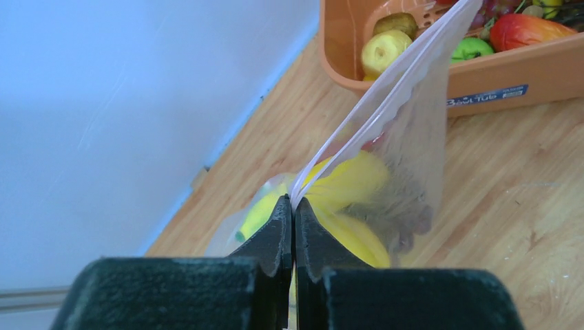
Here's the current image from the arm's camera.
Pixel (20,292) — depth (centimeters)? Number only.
54.8
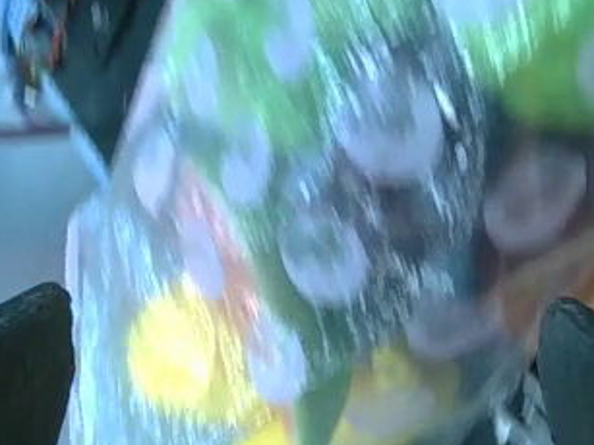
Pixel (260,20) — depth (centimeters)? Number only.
21.0
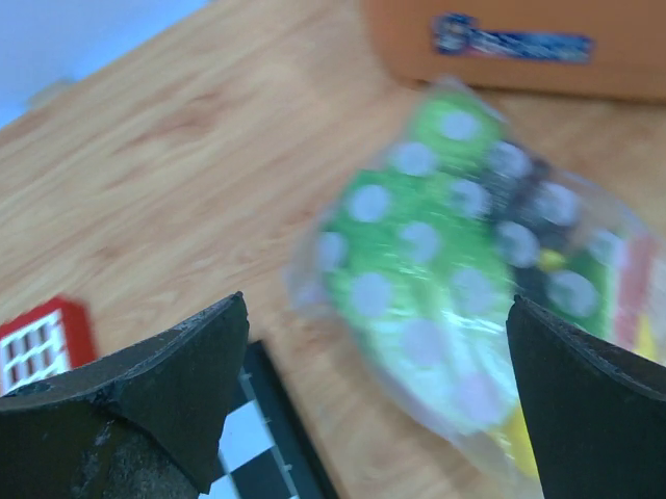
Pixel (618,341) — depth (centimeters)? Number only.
23.0
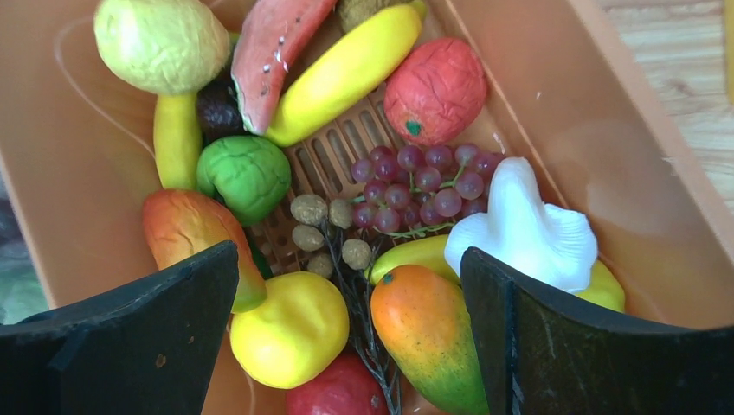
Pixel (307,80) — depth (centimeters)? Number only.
24.6
